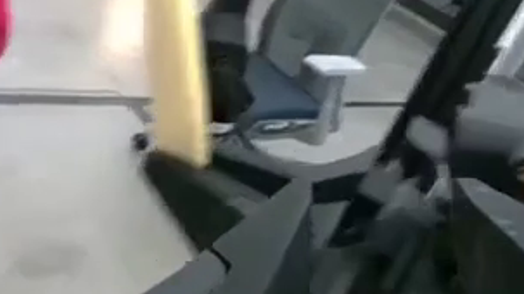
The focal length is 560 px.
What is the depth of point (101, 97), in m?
2.440
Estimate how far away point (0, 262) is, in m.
1.466
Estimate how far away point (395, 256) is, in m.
0.180
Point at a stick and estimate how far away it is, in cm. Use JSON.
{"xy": [172, 33], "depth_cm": 17.6}
